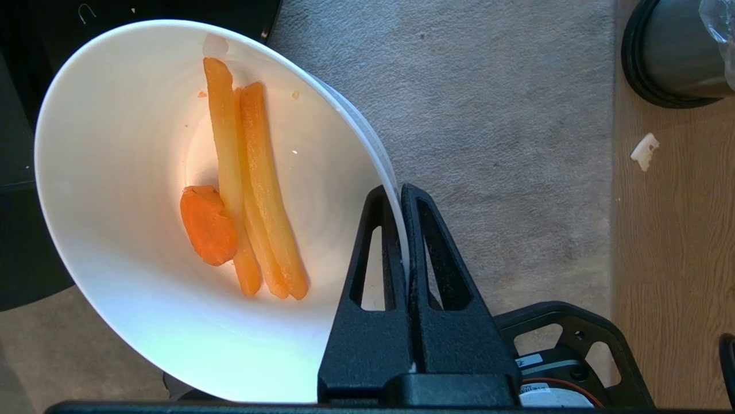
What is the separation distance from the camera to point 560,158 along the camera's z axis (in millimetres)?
707

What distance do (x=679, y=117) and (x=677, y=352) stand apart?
1.660ft

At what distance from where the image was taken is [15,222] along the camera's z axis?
0.345 m

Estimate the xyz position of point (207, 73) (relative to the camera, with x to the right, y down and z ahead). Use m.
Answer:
(-0.052, -0.043, 0.117)

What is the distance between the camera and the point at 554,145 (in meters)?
0.702

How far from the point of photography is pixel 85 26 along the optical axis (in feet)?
0.959

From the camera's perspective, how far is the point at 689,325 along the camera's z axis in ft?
2.545

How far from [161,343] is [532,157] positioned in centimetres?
71.2

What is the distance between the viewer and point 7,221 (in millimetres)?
346

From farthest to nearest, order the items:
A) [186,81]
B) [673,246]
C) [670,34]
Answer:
1. [673,246]
2. [670,34]
3. [186,81]

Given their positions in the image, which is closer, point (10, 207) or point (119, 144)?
point (119, 144)

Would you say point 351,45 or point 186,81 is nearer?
point 186,81

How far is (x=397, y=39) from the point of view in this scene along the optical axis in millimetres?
677

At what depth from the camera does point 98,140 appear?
0.119m

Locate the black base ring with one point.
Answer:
(634, 64)

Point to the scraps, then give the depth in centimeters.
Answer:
[246, 190], 13.2 centimeters

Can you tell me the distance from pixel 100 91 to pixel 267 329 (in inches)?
3.98

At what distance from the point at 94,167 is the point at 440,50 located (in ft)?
2.159

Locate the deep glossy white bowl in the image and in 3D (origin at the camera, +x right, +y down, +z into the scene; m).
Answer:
(144,230), at (-0.087, 0.008, 0.141)

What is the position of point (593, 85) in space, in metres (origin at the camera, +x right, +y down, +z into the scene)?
(0.410, -0.226, 0.670)
